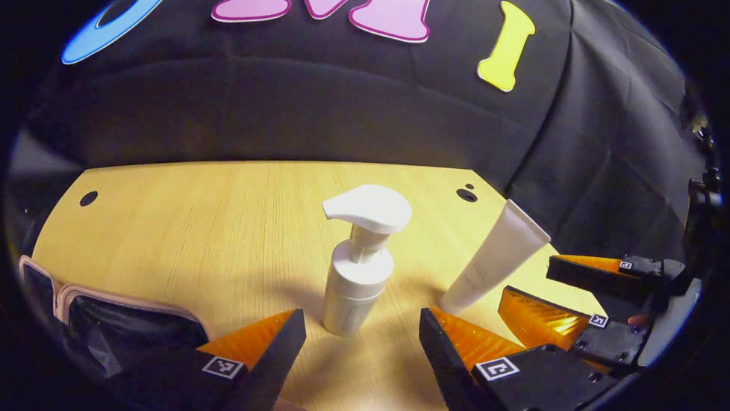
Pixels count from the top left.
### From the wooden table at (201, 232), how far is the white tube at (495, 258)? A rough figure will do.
~16 in

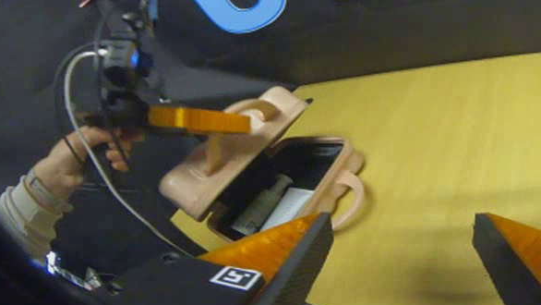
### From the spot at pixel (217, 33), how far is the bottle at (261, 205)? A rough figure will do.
~25 in

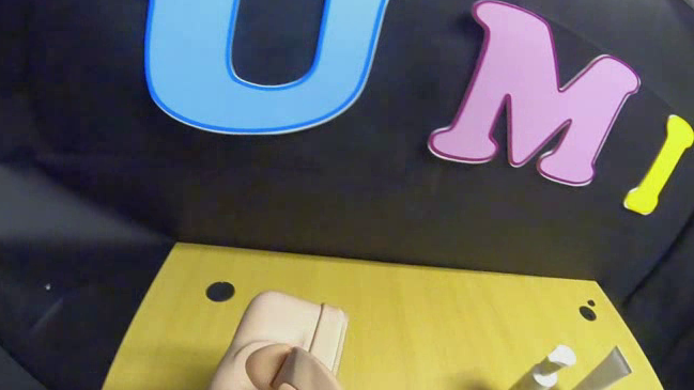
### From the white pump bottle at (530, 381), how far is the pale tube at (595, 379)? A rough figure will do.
~6 in

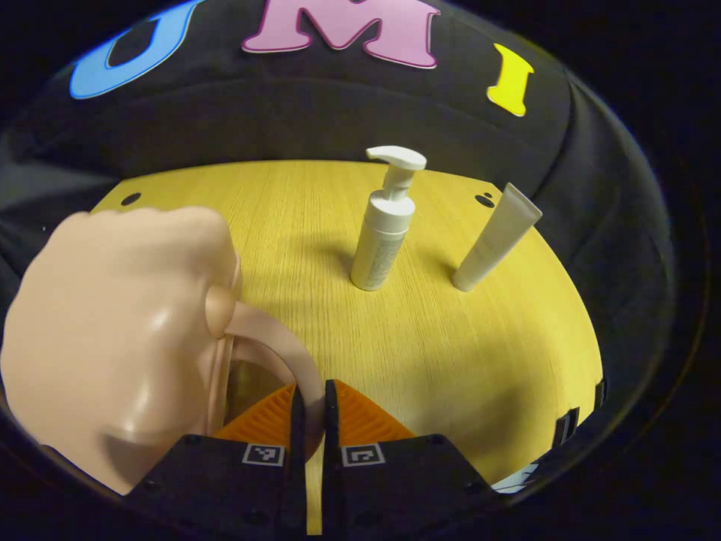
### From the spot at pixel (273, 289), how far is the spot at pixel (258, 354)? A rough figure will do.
~5 in

